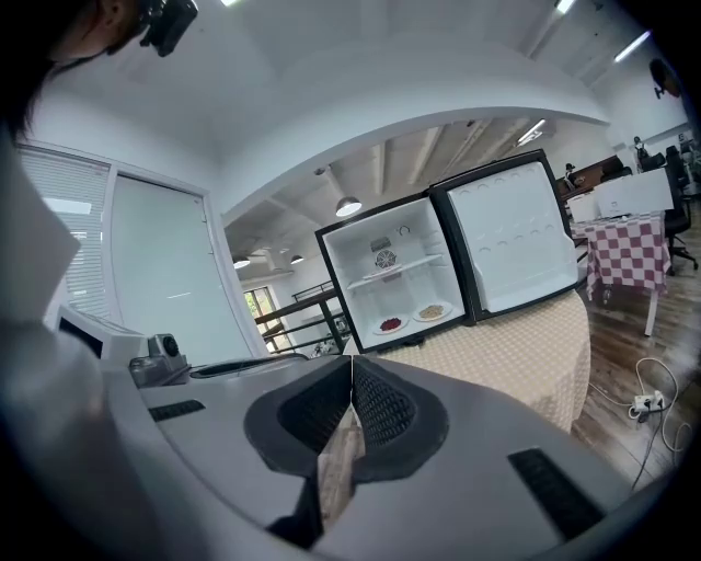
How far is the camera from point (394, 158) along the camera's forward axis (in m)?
3.685

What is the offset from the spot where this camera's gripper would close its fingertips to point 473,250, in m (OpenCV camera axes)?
(0.368, -0.133, 0.317)

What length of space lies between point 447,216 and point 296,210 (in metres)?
4.138

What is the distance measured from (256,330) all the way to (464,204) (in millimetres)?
1773

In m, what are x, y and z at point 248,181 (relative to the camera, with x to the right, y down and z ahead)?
(-1.050, -0.971, 1.376)

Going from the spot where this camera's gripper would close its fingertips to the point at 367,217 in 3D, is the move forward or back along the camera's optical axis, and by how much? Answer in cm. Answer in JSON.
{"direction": "forward", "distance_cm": 40.4}

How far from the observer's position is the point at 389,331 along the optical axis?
577 mm

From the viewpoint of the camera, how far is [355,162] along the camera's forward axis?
3526mm

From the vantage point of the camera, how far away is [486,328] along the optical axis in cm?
43.3

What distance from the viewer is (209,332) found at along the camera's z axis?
3.432ft

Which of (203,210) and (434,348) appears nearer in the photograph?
(434,348)

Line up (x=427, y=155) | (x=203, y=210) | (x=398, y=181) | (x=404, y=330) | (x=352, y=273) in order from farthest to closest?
1. (x=398, y=181)
2. (x=427, y=155)
3. (x=203, y=210)
4. (x=352, y=273)
5. (x=404, y=330)

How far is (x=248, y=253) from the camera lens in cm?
411.5

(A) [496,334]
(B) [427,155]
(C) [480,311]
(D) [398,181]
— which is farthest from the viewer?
(D) [398,181]

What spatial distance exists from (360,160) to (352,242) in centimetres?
387.3

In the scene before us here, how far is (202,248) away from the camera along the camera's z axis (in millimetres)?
1180

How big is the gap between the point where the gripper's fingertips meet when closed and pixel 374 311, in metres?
0.652

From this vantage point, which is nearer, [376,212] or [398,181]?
[376,212]

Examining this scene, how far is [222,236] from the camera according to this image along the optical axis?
1.395 metres

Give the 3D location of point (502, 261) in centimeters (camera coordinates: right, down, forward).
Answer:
(44.7, -4.7, 39.2)

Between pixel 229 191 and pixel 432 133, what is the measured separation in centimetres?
405.5

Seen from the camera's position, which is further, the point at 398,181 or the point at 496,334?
the point at 398,181

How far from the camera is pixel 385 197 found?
4891mm

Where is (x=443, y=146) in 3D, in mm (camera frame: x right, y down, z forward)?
(2313, -3329, 3238)

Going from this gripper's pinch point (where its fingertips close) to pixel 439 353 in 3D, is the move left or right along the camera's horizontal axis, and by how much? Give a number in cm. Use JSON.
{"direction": "right", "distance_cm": 27.5}

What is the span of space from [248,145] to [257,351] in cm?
215.5

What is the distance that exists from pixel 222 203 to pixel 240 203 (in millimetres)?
265
